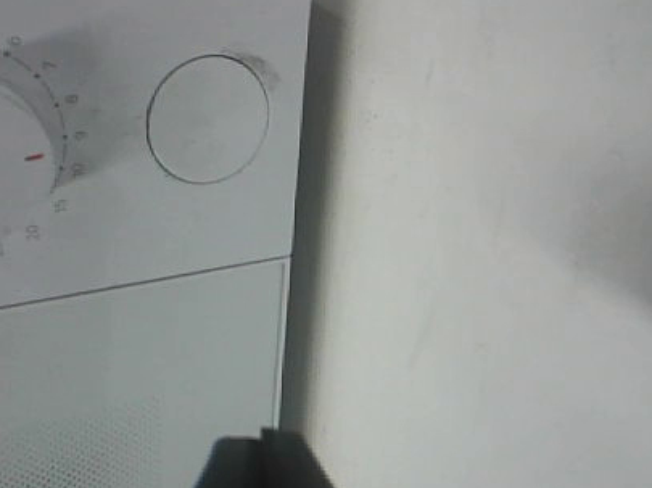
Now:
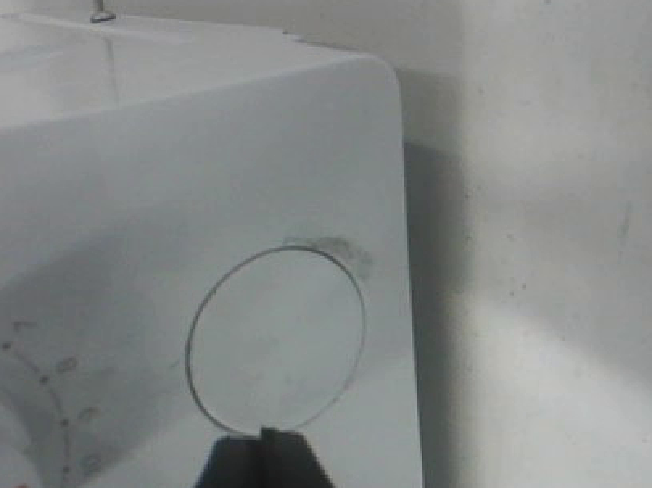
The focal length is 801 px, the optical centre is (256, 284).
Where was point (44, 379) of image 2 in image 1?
[56, 104]
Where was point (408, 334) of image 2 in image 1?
[296, 137]
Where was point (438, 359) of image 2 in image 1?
[320, 171]
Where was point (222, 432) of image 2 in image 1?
[164, 172]
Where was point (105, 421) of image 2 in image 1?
[89, 143]
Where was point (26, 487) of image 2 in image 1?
[43, 155]
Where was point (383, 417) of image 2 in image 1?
[271, 193]
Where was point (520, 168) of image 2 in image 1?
[383, 33]
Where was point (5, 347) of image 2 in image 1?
[36, 76]
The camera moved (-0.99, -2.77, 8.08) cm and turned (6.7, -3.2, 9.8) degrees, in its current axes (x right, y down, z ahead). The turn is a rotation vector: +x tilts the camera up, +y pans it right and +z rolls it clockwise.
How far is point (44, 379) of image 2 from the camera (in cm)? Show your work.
Same point in image 1: (56, 104)
Lens distortion: small
Without the rotation = (56, 104) rotated by (-6.7, 3.2, -9.8) degrees = (87, 233)
Disparity in y = 233 - 379 = -146 px
Pixels from centre = 233 - 284 = -51 px
Depth = (focal length × move down - pixels from centre × move ahead) / disparity = (801 × (-2.77) - (-51) × 8.08) / (-146) = (-2218.77 - (-412.08)) / (-146) = -1806.69 / (-146) = 12.4 cm
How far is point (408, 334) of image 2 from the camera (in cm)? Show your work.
Same point in image 1: (296, 137)
Lens distortion: small
Without the rotation = (296, 137) rotated by (-6.7, 3.2, -9.8) degrees = (322, 223)
Disparity in y = 223 - 334 = -111 px
Pixels from centre = 223 - 284 = -61 px
Depth = (focal length × move down - pixels from centre × move ahead) / disparity = (801 × (-2.77) - (-61) × 8.08) / (-111) = (-2218.77 - (-492.88)) / (-111) = -1725.89 / (-111) = 15.5 cm
